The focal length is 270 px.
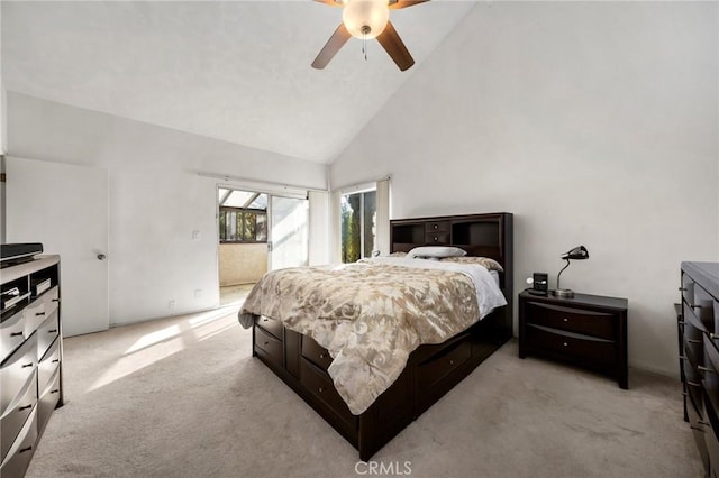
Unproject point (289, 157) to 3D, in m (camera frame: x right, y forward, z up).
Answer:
(-1.33, 5.03, 1.54)

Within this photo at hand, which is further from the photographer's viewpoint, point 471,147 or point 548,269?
point 471,147

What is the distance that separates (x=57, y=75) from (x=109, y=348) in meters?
2.91

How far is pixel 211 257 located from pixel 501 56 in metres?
4.78

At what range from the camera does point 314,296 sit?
1.73m

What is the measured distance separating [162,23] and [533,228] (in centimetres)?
430

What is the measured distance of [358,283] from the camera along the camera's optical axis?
1839 mm

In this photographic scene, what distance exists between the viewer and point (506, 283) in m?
2.87

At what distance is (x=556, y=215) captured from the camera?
9.03 ft

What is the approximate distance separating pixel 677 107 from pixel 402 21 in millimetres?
2771

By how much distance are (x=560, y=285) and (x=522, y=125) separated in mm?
1778

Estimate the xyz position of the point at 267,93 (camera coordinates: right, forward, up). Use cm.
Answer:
(-125, 362, 199)

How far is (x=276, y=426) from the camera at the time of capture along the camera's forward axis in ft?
5.33

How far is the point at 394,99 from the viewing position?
14.1 ft

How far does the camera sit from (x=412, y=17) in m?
3.16

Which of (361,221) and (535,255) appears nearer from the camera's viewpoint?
(535,255)

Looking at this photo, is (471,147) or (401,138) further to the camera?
(401,138)

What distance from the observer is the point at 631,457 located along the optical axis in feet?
4.55

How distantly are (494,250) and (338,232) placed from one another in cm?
316

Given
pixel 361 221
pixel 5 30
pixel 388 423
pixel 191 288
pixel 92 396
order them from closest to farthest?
pixel 388 423 → pixel 92 396 → pixel 5 30 → pixel 191 288 → pixel 361 221

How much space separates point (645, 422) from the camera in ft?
5.38

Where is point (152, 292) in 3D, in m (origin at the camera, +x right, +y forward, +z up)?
(-2.86, 3.67, -0.74)

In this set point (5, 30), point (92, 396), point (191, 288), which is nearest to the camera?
point (92, 396)
